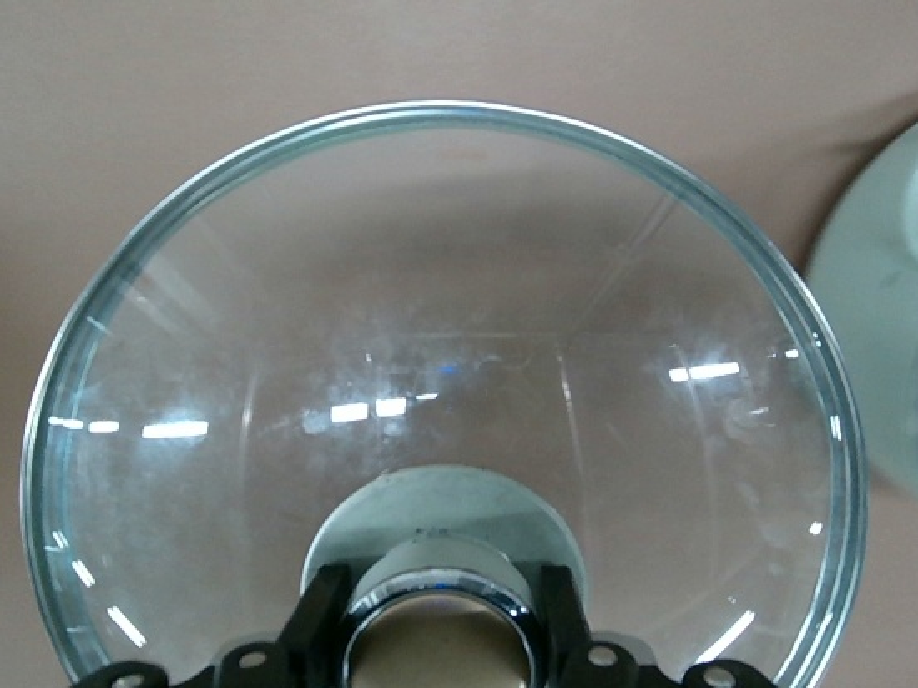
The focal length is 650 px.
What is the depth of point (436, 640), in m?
0.130
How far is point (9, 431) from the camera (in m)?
0.431
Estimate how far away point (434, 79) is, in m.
0.355
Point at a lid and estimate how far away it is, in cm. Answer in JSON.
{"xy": [209, 364], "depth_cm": 30.7}
